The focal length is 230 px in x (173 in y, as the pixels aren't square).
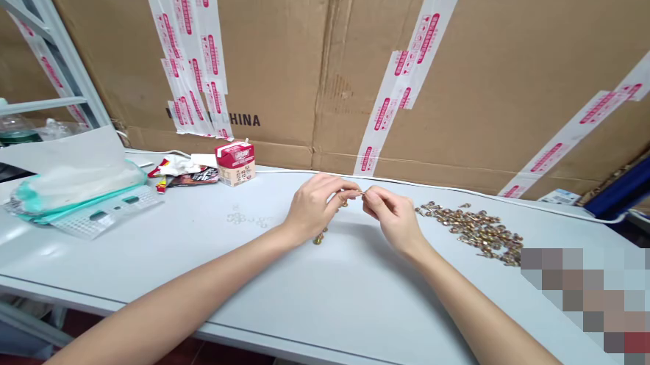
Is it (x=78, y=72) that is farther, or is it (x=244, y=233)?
(x=78, y=72)

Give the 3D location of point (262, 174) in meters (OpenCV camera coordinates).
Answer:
(-0.141, -0.027, 0.503)

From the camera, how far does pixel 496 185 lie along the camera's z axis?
1.770 ft

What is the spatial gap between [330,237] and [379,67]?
37.9 centimetres

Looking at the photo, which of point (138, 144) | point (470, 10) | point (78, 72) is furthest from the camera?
point (138, 144)

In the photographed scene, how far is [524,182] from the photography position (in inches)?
20.78

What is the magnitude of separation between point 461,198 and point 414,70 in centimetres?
34.5

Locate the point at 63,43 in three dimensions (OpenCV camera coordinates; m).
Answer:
(-0.503, -0.353, 0.363)

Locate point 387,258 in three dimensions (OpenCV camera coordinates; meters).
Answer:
(0.085, 0.138, 0.349)

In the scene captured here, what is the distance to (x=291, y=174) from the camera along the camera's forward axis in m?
0.508

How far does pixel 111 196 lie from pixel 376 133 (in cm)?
49.1

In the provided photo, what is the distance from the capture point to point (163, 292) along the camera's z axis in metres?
0.224

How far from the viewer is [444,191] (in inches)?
20.53

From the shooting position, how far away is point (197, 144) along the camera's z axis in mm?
531

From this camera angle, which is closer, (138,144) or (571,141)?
(571,141)

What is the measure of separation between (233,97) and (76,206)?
0.348 metres

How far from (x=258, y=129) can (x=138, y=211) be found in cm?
29.7

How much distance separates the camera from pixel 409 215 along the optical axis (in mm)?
283

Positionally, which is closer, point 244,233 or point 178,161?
point 244,233

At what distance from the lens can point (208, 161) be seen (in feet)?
1.635

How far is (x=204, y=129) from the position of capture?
19.63 inches

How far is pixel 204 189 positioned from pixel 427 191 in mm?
458

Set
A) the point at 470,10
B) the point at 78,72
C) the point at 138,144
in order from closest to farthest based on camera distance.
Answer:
the point at 470,10 < the point at 78,72 < the point at 138,144
